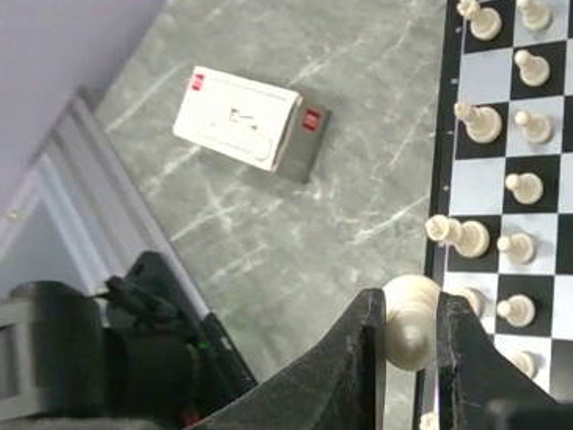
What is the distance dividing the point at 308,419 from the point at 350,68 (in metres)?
0.405

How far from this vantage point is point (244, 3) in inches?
21.69

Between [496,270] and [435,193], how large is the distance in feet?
0.200

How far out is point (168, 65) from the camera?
60.1cm

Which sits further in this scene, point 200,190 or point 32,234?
point 32,234

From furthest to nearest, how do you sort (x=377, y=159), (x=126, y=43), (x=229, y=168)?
(x=126, y=43)
(x=229, y=168)
(x=377, y=159)

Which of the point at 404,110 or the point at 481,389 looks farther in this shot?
the point at 404,110

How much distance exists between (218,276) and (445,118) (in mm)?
213

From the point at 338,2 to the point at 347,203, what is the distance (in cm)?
14.6

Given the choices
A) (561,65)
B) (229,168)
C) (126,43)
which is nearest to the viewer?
(561,65)

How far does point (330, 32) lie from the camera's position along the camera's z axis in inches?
18.96

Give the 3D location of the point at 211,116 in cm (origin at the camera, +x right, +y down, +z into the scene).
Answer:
(-4.9, -6.8, 49.5)

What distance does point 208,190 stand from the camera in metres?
0.538

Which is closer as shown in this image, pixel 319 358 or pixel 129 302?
pixel 319 358

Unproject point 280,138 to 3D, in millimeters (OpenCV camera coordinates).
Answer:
(-2, -48, 447)

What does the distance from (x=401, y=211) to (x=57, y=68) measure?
0.375m

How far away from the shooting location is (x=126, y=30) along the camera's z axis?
64.6 cm

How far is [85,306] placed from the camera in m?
0.416

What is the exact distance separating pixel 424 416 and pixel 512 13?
0.746ft

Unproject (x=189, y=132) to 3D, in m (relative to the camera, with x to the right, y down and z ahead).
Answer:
(-0.065, -0.058, 0.508)

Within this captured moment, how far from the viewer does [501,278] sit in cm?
34.2

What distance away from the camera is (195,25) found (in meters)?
0.587

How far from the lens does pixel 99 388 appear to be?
40.6cm
